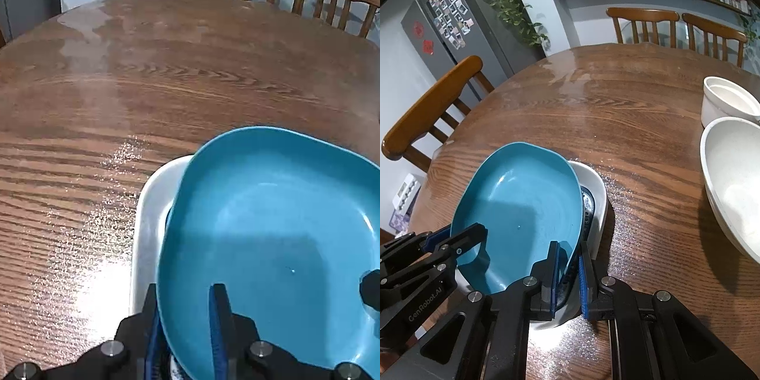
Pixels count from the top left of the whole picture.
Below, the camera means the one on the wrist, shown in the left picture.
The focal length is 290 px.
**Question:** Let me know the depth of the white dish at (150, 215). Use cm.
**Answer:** 14

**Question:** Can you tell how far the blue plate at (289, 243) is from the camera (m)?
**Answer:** 0.14

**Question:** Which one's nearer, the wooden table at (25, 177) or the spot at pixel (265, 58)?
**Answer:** wooden table at (25, 177)

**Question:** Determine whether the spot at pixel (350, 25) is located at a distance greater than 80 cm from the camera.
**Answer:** Yes

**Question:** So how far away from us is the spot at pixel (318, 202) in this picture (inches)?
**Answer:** 6

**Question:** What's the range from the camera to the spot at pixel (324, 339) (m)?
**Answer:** 0.12

